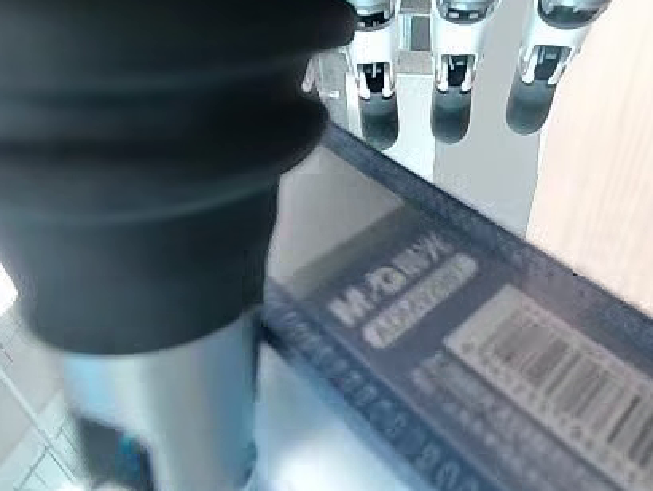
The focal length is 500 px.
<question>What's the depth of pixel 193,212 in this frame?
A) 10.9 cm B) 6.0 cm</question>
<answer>B</answer>
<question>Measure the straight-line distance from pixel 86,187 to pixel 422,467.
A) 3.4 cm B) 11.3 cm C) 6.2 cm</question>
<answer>C</answer>
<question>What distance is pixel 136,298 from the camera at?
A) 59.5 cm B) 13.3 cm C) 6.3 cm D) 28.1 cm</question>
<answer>C</answer>
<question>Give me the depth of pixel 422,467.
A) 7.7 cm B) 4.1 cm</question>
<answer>A</answer>
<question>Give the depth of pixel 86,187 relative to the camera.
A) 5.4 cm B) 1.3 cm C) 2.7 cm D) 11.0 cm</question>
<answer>A</answer>
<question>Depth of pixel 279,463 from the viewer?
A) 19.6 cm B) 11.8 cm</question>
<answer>B</answer>
